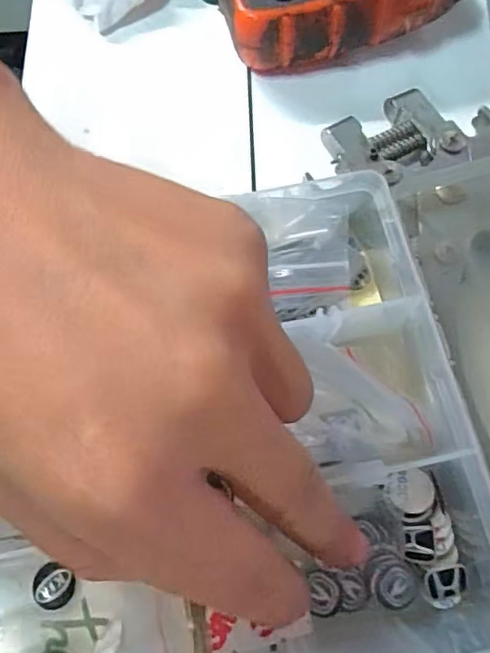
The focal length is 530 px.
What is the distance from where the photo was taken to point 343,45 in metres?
0.219

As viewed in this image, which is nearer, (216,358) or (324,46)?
(216,358)

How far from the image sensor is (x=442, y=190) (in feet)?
0.621

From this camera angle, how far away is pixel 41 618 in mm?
169

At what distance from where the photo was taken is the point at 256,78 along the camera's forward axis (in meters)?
0.229

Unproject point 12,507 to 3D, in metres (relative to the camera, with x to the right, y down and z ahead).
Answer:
(-0.048, 0.037, 0.111)

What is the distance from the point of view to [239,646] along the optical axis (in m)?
0.161

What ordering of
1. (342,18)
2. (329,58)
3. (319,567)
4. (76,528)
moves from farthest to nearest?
(329,58) > (342,18) > (319,567) > (76,528)

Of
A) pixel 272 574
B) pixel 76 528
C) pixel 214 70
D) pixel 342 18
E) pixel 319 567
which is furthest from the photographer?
pixel 214 70

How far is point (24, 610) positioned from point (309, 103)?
21.7cm

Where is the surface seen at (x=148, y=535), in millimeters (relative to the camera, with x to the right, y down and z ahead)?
(-16, 35, 90)

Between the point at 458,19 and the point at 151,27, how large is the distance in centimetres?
14.1

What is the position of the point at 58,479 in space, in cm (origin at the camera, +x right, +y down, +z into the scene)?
(-3.0, 2.4, 8.5)

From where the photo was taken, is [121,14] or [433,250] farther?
[121,14]

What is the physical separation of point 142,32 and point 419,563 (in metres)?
0.243

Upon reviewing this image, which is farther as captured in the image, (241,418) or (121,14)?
(121,14)

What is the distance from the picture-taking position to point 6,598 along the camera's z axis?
0.557ft

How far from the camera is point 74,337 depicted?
0.090m

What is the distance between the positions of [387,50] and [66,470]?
0.225 metres

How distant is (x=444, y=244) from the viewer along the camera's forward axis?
0.612 ft

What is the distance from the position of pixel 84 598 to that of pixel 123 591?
1.2 centimetres

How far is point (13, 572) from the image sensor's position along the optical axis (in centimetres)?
17.3

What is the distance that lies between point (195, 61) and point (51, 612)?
0.237 meters
